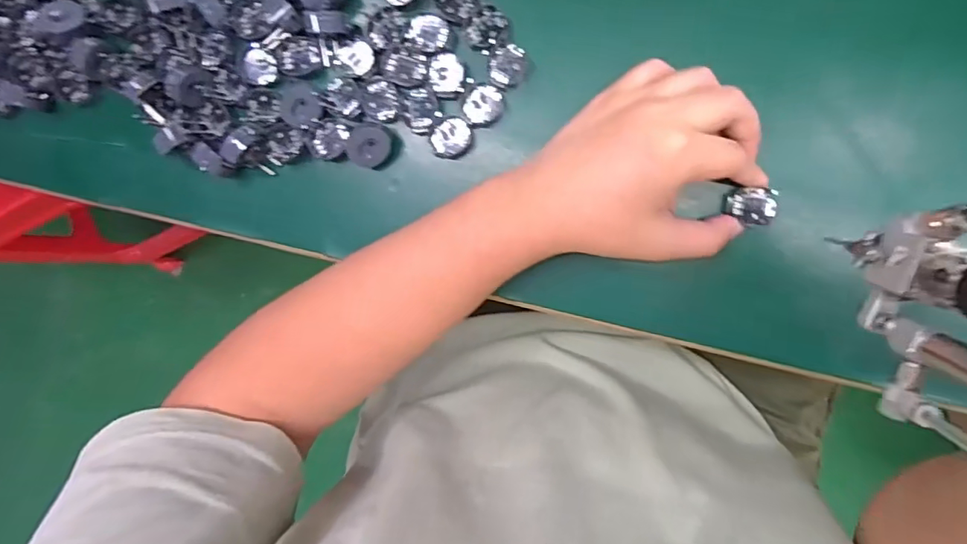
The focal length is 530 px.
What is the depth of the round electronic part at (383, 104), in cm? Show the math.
Edges: (381, 78), (381, 124)
Real size ≈ 3.0 cm
Apparent size = 124 − 78 = 46 px
Distance from the camera = focal length × real size / apparent size = 530 × 3.0 / 46 = 34.6 cm
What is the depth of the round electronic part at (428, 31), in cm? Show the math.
Edges: (405, 34), (451, 34)
Real size ≈ 2.9 cm
Apparent size = 451 − 405 = 46 px
Distance from the camera = focal length × real size / apparent size = 530 × 2.9 / 46 = 33.4 cm
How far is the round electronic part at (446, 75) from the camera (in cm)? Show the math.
Edges: (446, 52), (446, 98)
Real size ≈ 3.0 cm
Apparent size = 98 − 52 = 46 px
Distance from the camera = focal length × real size / apparent size = 530 × 3.0 / 46 = 34.6 cm
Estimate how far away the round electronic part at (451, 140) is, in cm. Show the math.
Edges: (429, 138), (473, 138)
Real size ≈ 2.9 cm
Apparent size = 473 − 429 = 44 px
Distance from the camera = focal length × real size / apparent size = 530 × 2.9 / 44 = 34.9 cm
